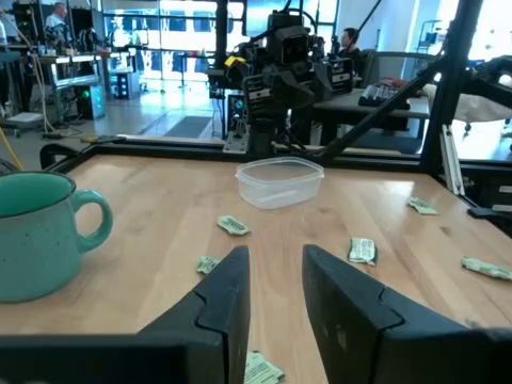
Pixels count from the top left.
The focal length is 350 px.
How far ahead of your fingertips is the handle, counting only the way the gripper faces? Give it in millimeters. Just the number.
242

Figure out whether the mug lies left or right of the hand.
left

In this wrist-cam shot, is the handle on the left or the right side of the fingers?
left

